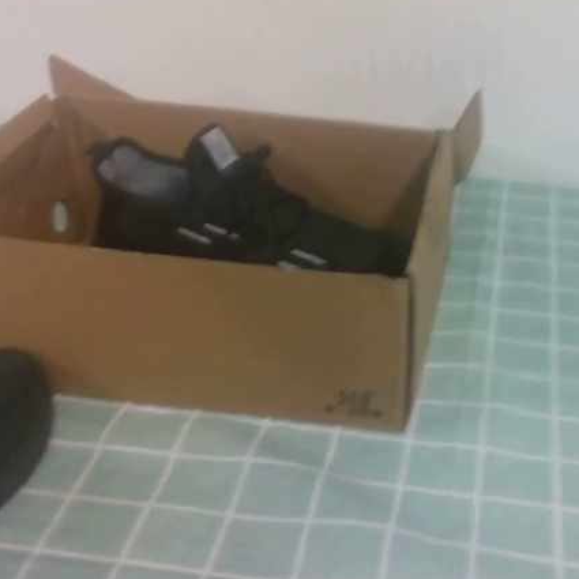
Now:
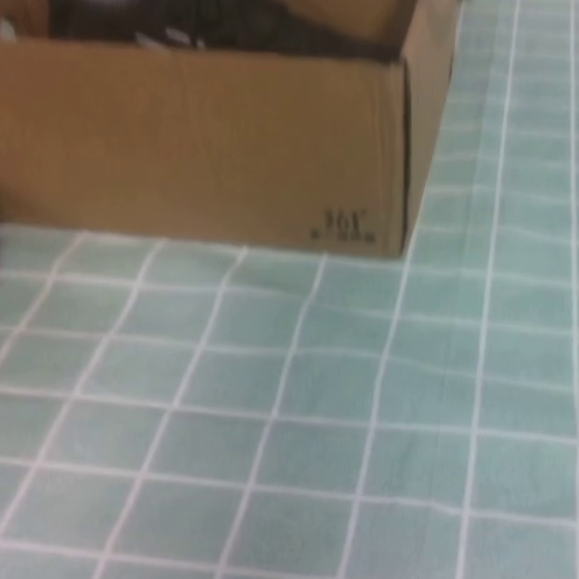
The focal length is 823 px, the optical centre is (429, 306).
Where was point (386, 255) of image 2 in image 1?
[391, 428]
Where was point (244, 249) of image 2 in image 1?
[267, 421]
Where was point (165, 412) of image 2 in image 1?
[199, 578]
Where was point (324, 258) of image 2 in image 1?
[337, 430]
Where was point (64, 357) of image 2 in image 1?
[111, 525]
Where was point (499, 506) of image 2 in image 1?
out of view
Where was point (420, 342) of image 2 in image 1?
[421, 513]
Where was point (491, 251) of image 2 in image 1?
[483, 425]
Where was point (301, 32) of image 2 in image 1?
[321, 224]
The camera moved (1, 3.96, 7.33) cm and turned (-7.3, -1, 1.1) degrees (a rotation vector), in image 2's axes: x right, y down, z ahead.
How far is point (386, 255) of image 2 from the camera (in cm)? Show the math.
Same point in image 1: (391, 428)
Lens distortion: small
Without the rotation = (391, 428) rotated by (7.3, 1, -1.1) degrees = (407, 323)
Shift in y = 323 - 255 = 68 px
Pixels from centre = 323 - 306 = 17 px
Depth = (focal length · move down - pixels from centre · move ahead) / shift = (823 · 3.96 - 17 · 7.33) / 68 = (3259.08 - 124.61) / 68 = 3134.47 / 68 = 46.1 cm
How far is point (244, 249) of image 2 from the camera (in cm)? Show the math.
Same point in image 1: (267, 421)
Lens distortion: small
Without the rotation = (267, 421) rotated by (7.3, 1, -1.1) degrees = (285, 318)
Shift in y = 318 - 249 = 69 px
Pixels from centre = 318 - 306 = 12 px
Depth = (focal length · move down - pixels from centre · move ahead) / shift = (823 · 3.96 - 12 · 7.33) / 69 = (3259.08 - 87.96) / 69 = 3171.12 / 69 = 46.0 cm
